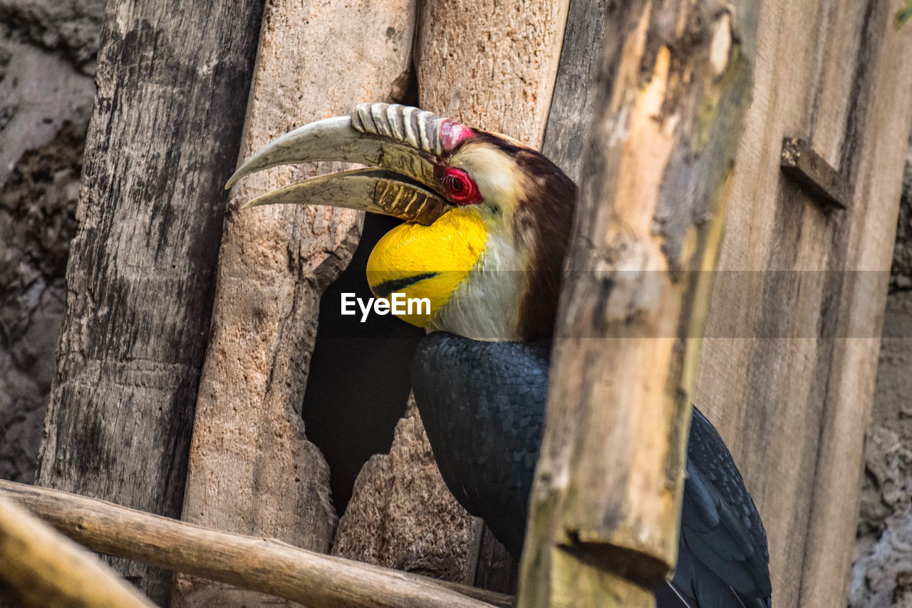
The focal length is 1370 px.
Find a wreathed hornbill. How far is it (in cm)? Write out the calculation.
Pixel: (498, 322)
Edge pixels: (341, 117), (717, 604)
Apparent span = √((717 − 341)² + (604 − 117)²) = 615 px
Real span ≈ 47.0 cm
Depth = focal length × real span ÷ apparent span = 1370 × 47.0 ÷ 615 = 104.7 cm
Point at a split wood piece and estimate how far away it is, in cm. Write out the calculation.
Pixel: (814, 174)
Edge pixels: (782, 142), (846, 207)
Apparent span = √((846 − 782)² + (207 − 142)²) = 91 px
Real span ≈ 8.2 cm
Depth = focal length × real span ÷ apparent span = 1370 × 8.2 ÷ 91 = 123.5 cm
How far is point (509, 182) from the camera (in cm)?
104.7
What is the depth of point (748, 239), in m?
1.188
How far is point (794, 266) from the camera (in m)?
1.258
